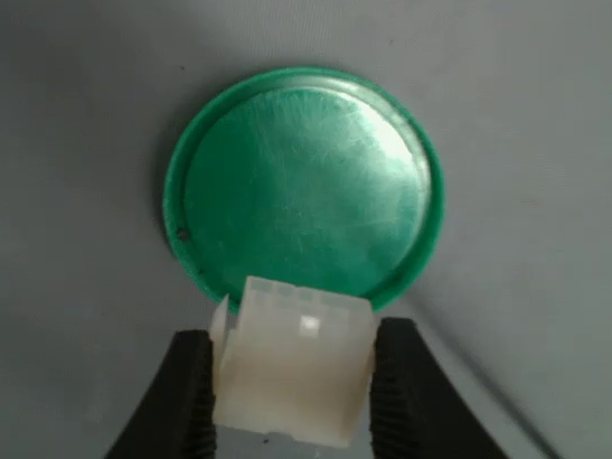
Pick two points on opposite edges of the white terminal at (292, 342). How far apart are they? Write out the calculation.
True span ≈ 2.6 cm
Edges: (275, 432), (303, 288)
Apparent span = √((303 − 275)² + (432 − 288)²) = 147 px
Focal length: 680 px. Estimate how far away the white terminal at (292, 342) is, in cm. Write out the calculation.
Distance from the camera = focal length × true span ÷ apparent span = 680 × 2.6 ÷ 147 = 12.0 cm
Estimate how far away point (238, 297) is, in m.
0.224
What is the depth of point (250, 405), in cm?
11.9
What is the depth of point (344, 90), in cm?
20.2
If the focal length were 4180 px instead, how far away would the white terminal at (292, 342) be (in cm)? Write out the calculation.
Distance from the camera = focal length × true span ÷ apparent span = 4180 × 2.6 ÷ 147 = 73.9 cm
